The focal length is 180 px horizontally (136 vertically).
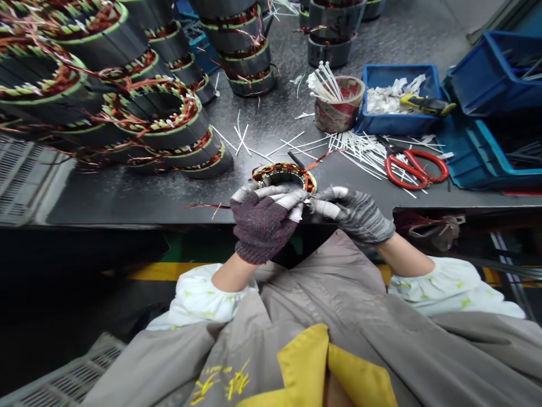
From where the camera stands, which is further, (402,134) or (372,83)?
(372,83)

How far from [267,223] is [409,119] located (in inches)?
14.95

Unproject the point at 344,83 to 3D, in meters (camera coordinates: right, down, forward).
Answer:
(0.144, -0.310, 0.342)

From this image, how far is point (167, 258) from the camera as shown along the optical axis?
3.705ft

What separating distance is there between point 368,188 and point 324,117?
21.2 centimetres

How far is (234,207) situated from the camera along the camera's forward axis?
26.0cm

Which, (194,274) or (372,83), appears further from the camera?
(372,83)

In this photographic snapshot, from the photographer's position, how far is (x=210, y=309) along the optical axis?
246 millimetres

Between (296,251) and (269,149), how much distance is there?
42.6cm

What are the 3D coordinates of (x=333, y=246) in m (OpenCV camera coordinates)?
(0.178, 0.161, 0.496)

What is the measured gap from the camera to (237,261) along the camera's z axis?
265mm

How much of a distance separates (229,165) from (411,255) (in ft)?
1.28

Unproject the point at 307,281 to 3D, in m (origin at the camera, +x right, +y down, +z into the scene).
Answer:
(0.069, 0.191, 0.328)

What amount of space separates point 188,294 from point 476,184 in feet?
1.74

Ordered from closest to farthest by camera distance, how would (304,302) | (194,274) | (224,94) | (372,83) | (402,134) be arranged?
(304,302)
(194,274)
(402,134)
(372,83)
(224,94)

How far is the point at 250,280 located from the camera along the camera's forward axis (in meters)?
0.34

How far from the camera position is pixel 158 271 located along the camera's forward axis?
1.11 metres

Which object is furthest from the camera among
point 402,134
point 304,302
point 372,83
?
point 372,83

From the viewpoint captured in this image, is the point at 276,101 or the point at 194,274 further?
the point at 276,101

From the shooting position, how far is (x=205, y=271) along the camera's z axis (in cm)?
32.2

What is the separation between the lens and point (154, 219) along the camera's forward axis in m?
0.38

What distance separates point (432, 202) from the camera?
0.32 metres

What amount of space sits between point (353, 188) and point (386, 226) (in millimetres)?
135
